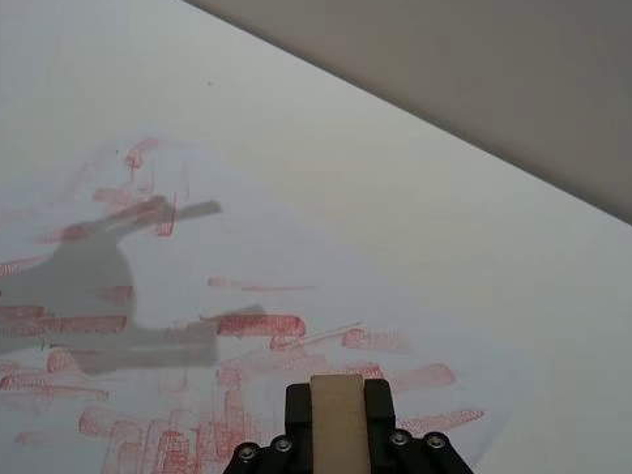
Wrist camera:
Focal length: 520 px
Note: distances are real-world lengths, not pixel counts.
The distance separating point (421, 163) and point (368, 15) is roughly twelve centimetres.
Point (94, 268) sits twenty-seven centimetres from the camera.
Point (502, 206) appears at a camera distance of thirty-three centimetres.
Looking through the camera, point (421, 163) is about thirty-six centimetres away.
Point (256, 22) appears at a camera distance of forty-eight centimetres.
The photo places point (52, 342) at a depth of twenty-three centimetres.
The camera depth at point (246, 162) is thirty-four centimetres.
